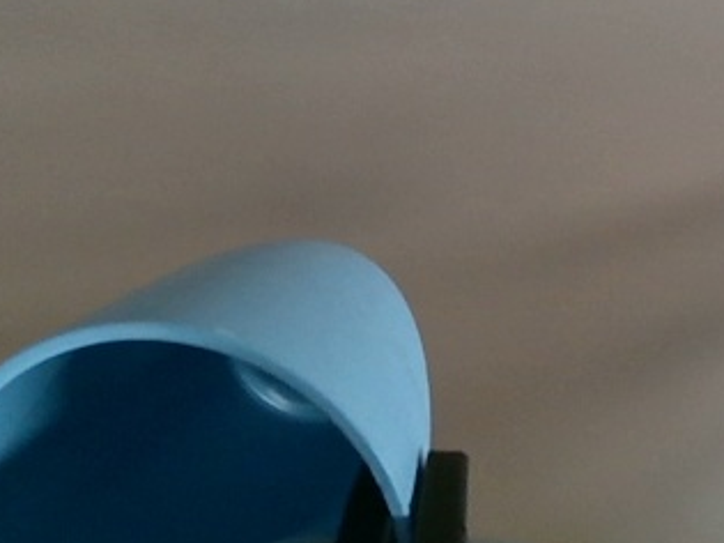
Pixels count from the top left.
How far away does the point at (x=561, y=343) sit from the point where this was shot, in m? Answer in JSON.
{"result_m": 0.578}
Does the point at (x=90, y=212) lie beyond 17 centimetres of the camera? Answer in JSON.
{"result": true}
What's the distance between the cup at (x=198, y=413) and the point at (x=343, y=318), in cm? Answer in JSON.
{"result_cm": 7.6}
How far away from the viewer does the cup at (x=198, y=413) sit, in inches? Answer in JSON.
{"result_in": 8.8}
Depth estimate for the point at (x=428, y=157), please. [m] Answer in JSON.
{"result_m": 0.479}
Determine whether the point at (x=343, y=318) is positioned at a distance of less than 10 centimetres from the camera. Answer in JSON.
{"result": false}
